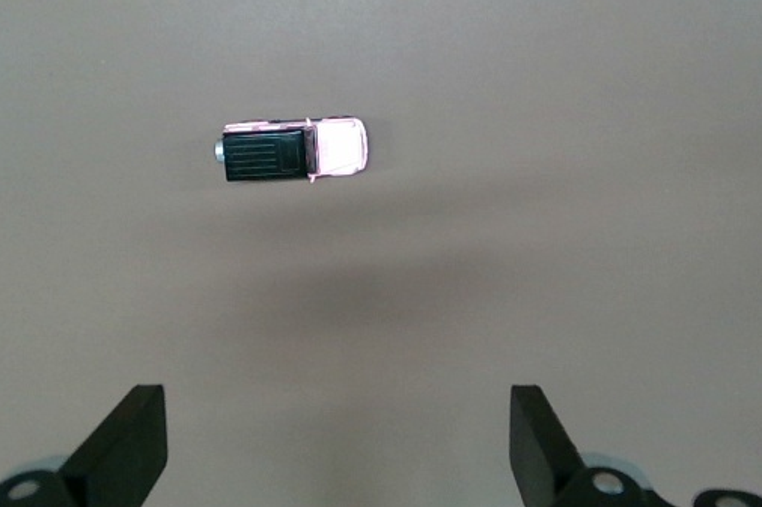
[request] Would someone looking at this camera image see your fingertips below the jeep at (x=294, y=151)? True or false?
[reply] True.
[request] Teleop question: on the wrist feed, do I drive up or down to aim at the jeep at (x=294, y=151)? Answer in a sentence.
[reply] Per the wrist feed, pointing the jaws at the jeep at (x=294, y=151) needs a move up.
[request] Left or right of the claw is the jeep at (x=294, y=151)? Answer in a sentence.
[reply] With the gripper as reference, the jeep at (x=294, y=151) sits to the left.
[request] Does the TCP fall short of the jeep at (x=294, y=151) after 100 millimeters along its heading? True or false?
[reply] true
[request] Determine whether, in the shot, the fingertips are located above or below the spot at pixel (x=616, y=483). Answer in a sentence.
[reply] The fingertips appear above the spot at pixel (x=616, y=483) in the shot.
